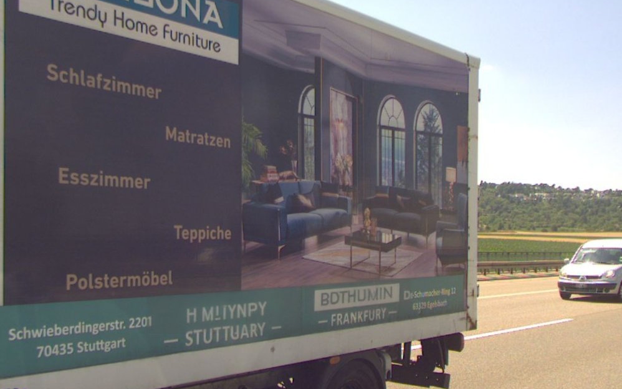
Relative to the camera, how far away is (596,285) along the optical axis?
1836 centimetres

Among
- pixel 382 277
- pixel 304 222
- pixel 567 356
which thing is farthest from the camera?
pixel 567 356

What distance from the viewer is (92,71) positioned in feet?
9.26

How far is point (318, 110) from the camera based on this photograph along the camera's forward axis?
13.0 feet

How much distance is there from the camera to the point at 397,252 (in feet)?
15.0

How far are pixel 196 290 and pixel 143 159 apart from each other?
0.72 meters

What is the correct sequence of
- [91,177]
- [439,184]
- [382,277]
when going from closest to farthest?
1. [91,177]
2. [382,277]
3. [439,184]

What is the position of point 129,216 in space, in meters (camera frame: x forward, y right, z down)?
(2.93, -0.88, 0.10)

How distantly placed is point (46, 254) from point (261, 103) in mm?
1488

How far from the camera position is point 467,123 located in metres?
5.33

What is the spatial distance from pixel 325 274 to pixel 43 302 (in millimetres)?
1774

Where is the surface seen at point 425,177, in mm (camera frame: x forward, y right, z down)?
(4872, 857, -115)

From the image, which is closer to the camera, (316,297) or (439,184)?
(316,297)

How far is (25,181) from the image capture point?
104 inches

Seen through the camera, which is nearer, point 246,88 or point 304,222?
point 246,88

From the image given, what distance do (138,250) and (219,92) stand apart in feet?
3.21

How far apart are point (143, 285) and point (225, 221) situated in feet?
2.05

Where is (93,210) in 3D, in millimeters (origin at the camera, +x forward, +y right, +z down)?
(2784, -1010, 68)

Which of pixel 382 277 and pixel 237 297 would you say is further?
pixel 382 277

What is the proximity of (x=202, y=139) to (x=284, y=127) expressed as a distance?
639 mm

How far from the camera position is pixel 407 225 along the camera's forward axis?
4655mm

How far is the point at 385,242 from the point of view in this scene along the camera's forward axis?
14.6 ft

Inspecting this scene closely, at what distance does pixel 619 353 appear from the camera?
30.1ft
